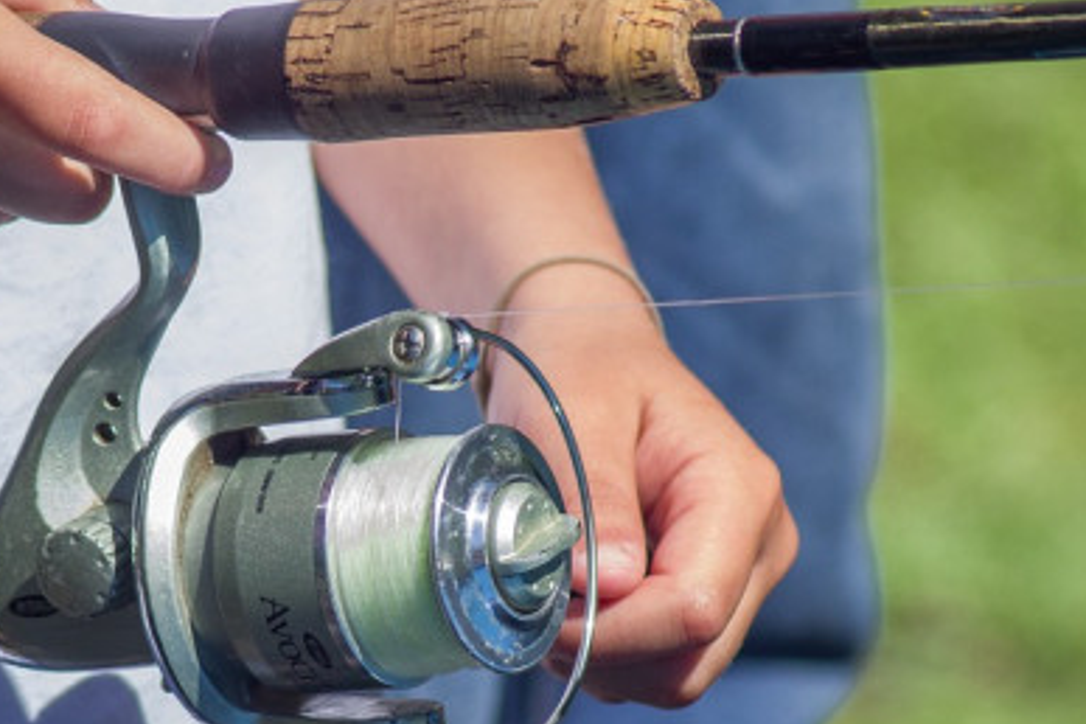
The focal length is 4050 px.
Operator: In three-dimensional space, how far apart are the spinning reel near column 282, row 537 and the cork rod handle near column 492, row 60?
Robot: About 0.102 m.
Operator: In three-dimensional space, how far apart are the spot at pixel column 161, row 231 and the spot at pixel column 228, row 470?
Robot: About 0.050 m.
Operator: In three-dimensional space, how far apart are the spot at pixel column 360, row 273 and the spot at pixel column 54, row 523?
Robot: About 0.139 m.
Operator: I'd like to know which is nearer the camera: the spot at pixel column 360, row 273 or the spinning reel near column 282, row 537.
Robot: The spinning reel near column 282, row 537.
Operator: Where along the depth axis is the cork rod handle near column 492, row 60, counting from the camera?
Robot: About 0.780 m.
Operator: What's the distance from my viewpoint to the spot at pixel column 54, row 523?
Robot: About 0.805 m.
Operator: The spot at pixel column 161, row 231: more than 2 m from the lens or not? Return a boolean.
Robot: False
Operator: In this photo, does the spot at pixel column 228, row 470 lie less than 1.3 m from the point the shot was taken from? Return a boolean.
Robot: True
